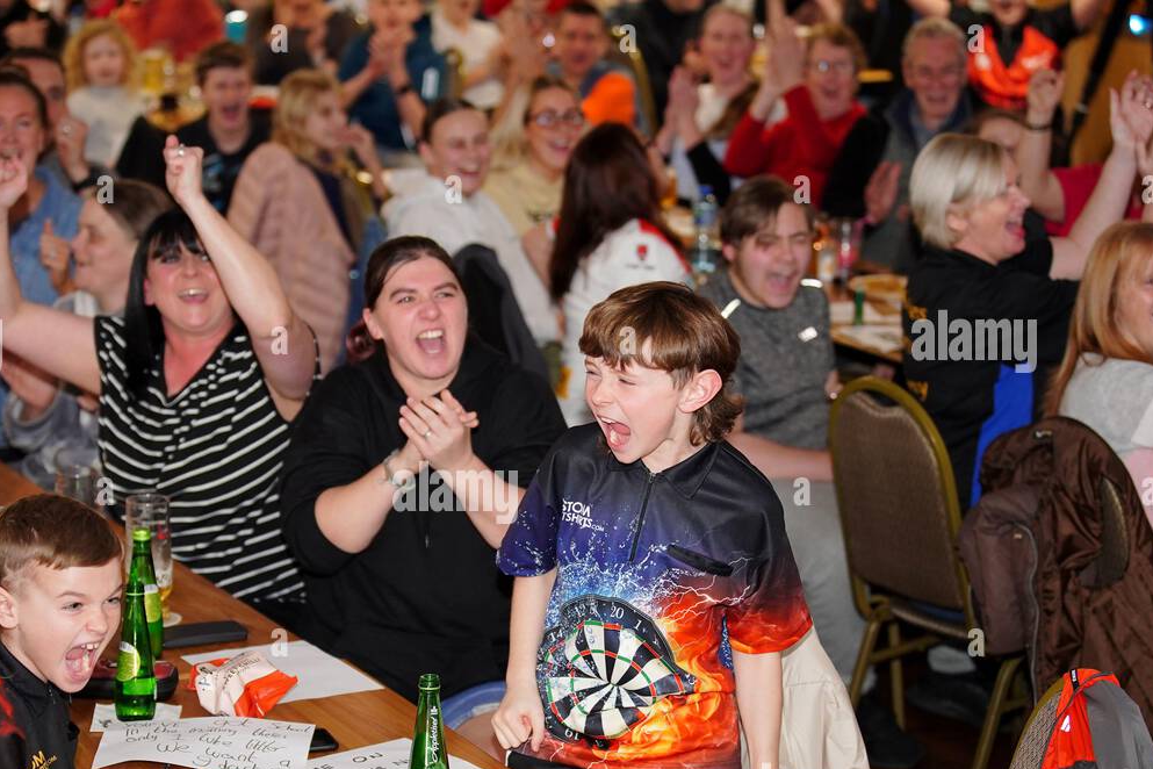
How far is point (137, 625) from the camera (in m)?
2.855
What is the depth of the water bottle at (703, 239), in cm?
643.8
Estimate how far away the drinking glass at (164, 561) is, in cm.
341.2
